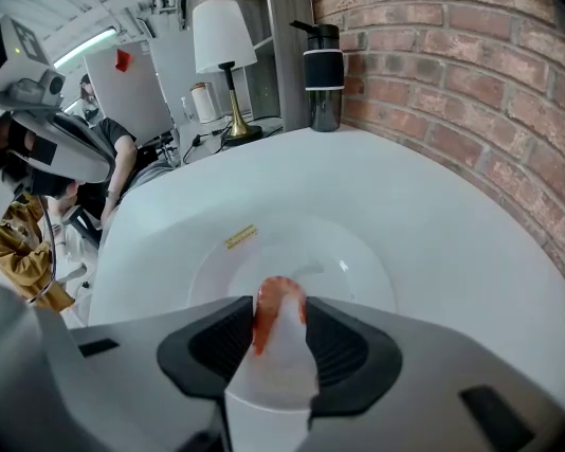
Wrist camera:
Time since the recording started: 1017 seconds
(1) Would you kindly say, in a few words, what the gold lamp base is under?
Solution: A white lampshade
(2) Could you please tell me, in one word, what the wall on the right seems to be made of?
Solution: Brick
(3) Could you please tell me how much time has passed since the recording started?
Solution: It has been 1017 seconds since the recording started.
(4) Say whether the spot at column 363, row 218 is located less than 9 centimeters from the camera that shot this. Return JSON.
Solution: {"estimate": false}
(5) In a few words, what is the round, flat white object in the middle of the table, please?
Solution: A white plate
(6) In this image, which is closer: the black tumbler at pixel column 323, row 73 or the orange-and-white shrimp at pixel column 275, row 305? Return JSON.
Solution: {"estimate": "orange-and-white shrimp"}
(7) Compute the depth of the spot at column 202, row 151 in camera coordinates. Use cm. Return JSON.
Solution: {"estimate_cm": 41}
